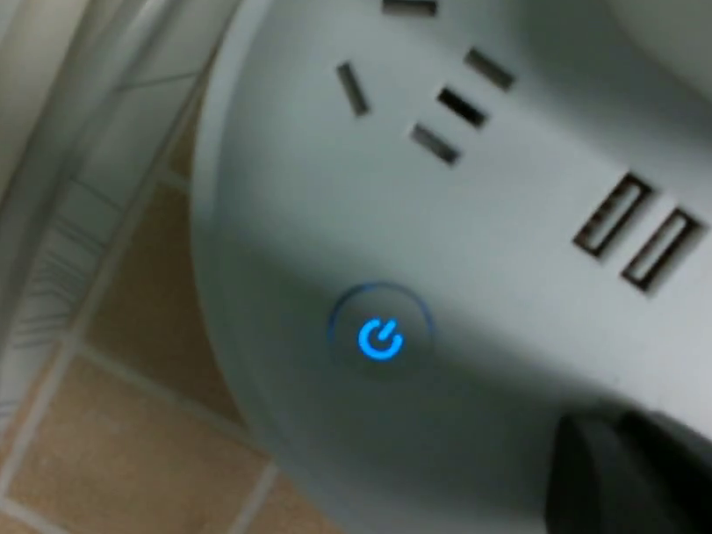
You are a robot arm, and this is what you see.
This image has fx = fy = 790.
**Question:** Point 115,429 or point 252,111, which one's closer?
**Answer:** point 252,111

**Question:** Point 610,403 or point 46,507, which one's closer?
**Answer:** point 610,403

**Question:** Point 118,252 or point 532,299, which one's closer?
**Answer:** point 532,299

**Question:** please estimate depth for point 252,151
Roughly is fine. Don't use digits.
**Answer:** one hundred eighteen millimetres

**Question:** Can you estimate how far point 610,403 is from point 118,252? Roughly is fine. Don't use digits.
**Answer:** ninety-two millimetres

